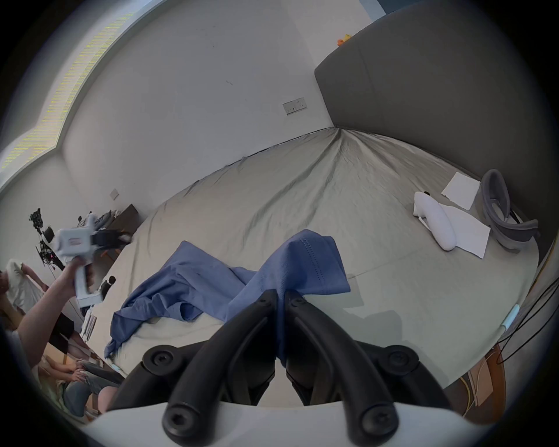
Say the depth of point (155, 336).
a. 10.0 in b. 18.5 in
a.
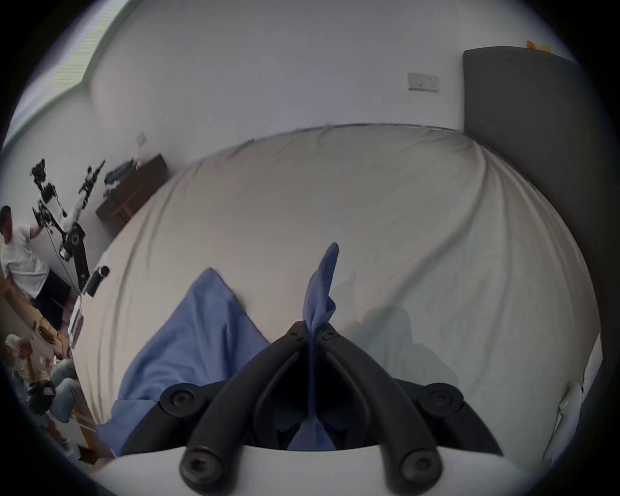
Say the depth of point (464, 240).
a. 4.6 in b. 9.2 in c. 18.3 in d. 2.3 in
b.
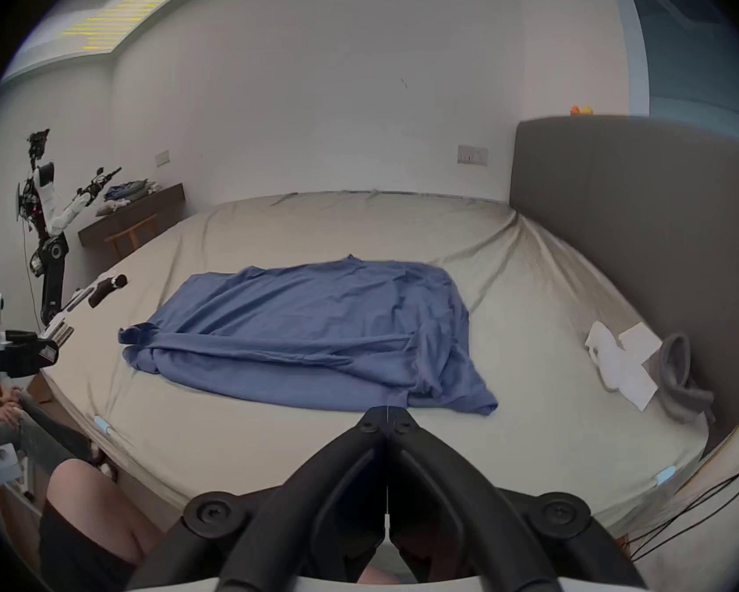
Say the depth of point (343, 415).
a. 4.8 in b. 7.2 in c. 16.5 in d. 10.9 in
d.
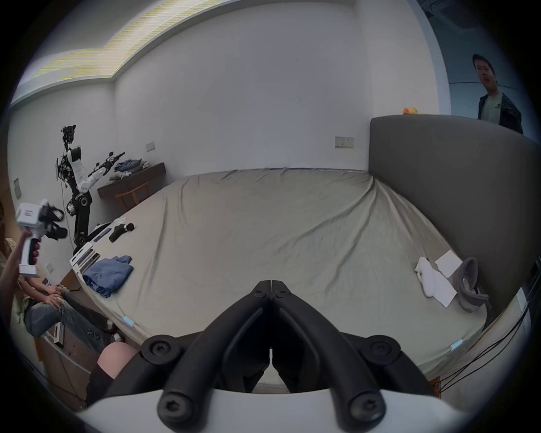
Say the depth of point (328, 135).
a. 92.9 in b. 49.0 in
b.
